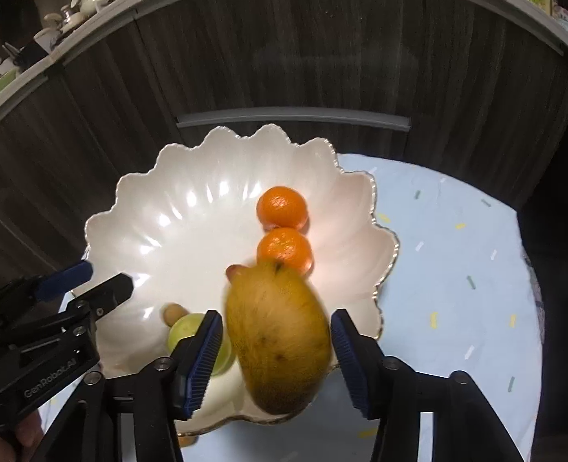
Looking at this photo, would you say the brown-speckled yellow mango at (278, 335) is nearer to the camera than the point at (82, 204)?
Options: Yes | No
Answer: Yes
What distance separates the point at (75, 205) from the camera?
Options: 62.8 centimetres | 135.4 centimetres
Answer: 62.8 centimetres
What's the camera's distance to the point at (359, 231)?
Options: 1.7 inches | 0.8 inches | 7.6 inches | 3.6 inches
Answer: 7.6 inches
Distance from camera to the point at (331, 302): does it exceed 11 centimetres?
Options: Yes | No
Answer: Yes
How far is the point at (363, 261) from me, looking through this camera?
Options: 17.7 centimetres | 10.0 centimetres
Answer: 17.7 centimetres
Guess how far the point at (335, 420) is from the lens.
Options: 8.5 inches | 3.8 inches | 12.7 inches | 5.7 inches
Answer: 5.7 inches
